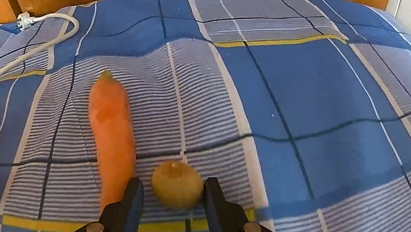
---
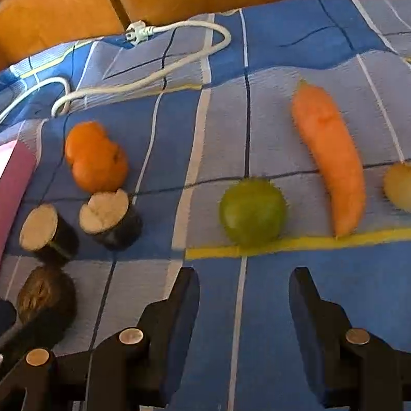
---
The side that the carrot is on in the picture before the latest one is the left.
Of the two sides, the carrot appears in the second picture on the right.
